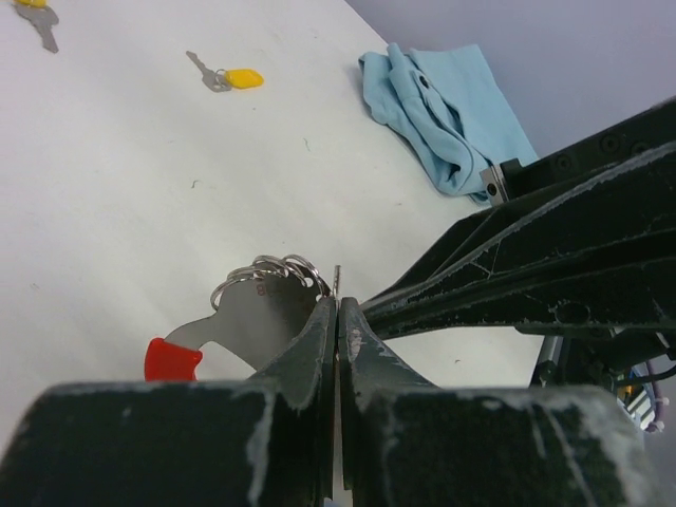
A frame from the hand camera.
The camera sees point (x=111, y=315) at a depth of 8 in.
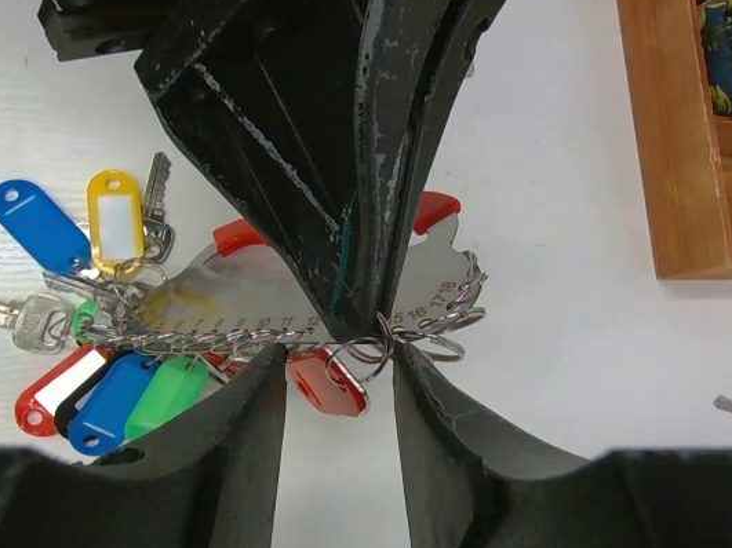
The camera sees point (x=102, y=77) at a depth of 10 in.
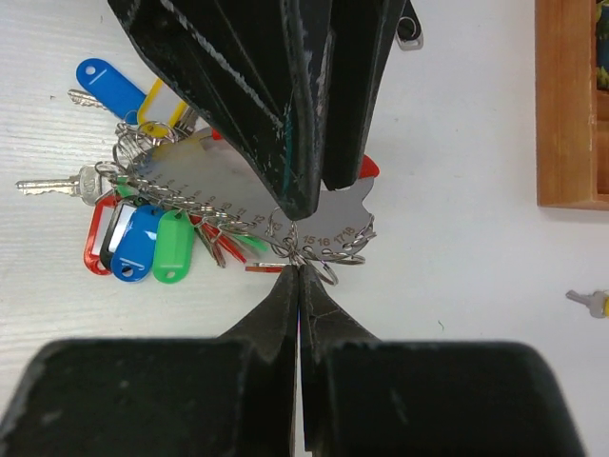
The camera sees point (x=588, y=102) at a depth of 11 in.
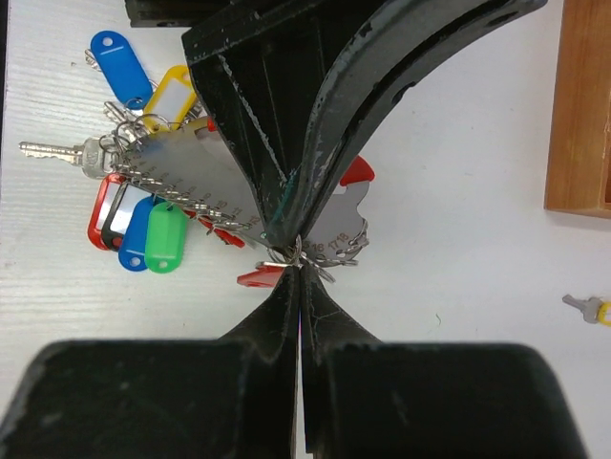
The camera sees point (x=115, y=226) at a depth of 9 in.
